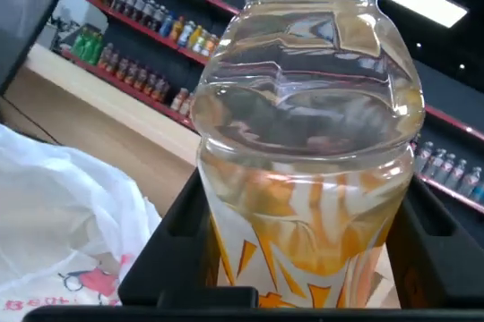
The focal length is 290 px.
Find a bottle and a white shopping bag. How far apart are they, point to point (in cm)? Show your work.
Bottle: pixel (456, 173), depth ≈ 193.1 cm
White shopping bag: pixel (76, 218), depth ≈ 38.4 cm
Difference in the image plane ≈ 145.1 cm
Depth difference = 193.1 - 38.4 = 154.7 cm
Total distance = sqrt(difference in the image plane^2 + depth difference^2) = sqrt(145.1^2 + 154.7^2) = 212.1 cm
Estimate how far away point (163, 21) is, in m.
2.075
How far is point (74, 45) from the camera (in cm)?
214.9
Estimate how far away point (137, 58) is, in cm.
218.8
